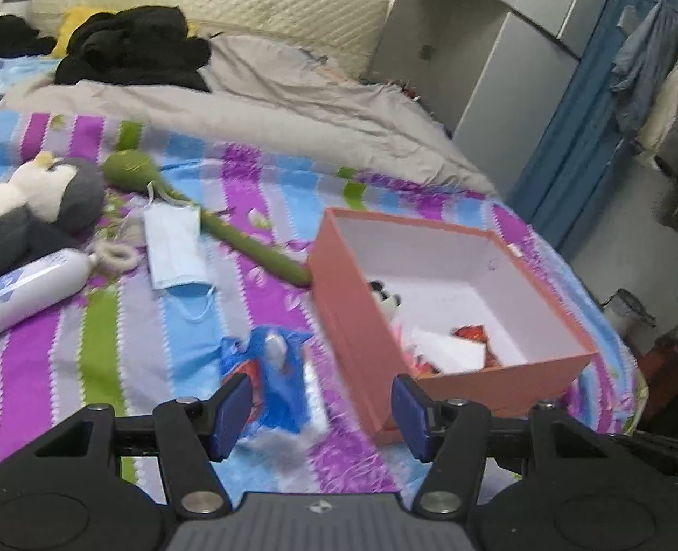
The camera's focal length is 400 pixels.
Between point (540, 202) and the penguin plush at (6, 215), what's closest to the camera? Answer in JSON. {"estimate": "penguin plush at (6, 215)"}
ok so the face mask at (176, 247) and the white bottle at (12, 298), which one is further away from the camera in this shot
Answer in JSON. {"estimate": "face mask"}
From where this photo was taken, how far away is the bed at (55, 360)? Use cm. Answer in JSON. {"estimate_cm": 35.1}
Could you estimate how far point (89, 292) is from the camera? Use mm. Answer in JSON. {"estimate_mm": 460}
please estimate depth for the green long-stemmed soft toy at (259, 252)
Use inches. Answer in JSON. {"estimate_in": 23.9}
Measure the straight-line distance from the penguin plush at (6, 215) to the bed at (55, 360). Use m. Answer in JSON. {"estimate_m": 0.211}
